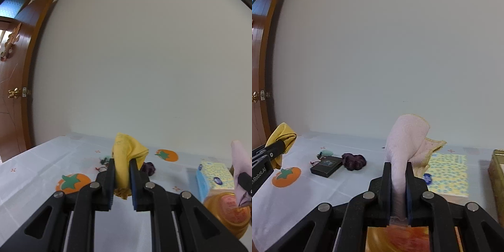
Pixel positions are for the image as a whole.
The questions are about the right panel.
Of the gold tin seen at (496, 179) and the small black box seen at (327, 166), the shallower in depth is the gold tin.
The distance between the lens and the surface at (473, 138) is 37.9 cm.
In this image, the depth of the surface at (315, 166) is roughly 28.8 cm.
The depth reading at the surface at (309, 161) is 33.5 cm.
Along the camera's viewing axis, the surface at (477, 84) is 33.5 cm out.
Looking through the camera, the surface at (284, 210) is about 16.9 cm away.
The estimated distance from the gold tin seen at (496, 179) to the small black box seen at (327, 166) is 34.9 cm.
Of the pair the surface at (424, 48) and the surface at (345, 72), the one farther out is the surface at (345, 72).
